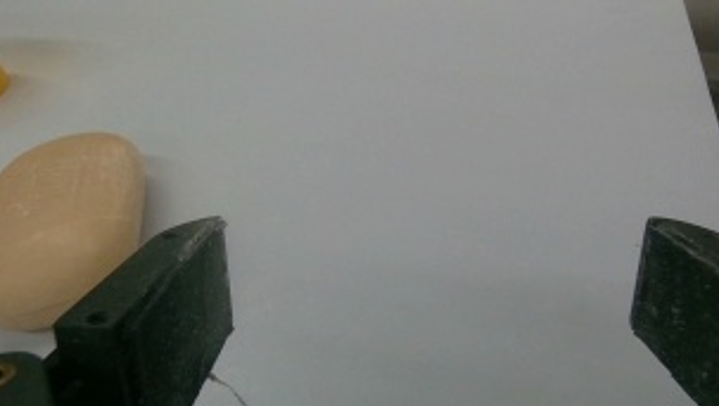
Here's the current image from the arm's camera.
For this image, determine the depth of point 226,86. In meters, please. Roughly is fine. 0.28 m
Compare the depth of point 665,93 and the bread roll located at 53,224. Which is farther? point 665,93
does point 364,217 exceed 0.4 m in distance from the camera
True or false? false
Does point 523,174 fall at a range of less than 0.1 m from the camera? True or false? false
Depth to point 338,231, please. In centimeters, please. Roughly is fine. 18 cm
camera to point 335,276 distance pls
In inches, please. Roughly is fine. 6 in
